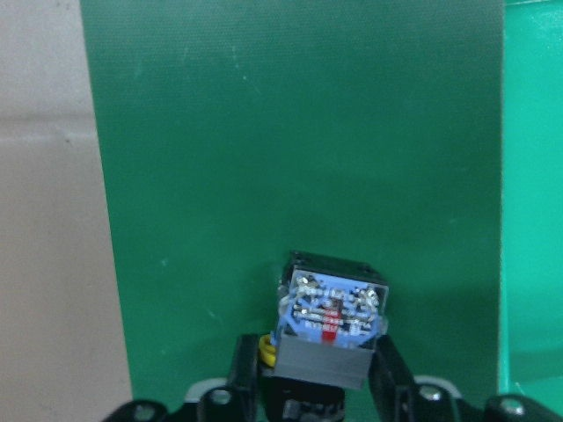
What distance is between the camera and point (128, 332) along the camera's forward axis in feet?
0.511

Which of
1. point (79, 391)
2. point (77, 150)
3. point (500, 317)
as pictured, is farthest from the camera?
point (79, 391)

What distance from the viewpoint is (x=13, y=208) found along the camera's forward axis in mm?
221

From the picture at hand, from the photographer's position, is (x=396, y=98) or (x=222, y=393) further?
(x=396, y=98)

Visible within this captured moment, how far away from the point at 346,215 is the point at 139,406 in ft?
0.296

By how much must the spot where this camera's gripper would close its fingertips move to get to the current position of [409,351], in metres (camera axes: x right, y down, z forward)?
(0.038, -0.003, 0.002)

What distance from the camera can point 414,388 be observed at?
0.114 meters

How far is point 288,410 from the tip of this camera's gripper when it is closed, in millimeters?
25

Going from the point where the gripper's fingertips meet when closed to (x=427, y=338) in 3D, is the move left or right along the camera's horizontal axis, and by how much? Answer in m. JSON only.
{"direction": "right", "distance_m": 0.045}

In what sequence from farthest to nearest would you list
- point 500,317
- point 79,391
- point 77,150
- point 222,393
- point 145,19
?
1. point 79,391
2. point 77,150
3. point 500,317
4. point 145,19
5. point 222,393

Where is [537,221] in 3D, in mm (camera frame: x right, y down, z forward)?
(140, 7, 227)

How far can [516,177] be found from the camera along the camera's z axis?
0.730 feet

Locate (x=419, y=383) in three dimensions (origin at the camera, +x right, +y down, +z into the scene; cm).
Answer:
(3.8, 5.0, 11.6)

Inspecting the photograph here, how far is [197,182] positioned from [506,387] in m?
0.197

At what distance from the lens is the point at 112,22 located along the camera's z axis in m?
0.137

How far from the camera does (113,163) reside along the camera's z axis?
0.476 feet

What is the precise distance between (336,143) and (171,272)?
3.05 inches

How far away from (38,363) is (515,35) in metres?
0.321

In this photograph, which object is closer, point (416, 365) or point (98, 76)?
point (98, 76)

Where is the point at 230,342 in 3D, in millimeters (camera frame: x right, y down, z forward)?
(-22, 52, 158)

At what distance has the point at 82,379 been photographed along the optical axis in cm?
23.6

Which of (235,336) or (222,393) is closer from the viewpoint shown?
(222,393)

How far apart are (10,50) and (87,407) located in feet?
0.667

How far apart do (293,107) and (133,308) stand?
3.78 inches

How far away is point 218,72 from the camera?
141 millimetres

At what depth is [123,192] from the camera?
14.7 cm

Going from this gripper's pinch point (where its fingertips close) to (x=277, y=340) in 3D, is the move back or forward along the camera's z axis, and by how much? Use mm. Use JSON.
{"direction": "back", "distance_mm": 18}
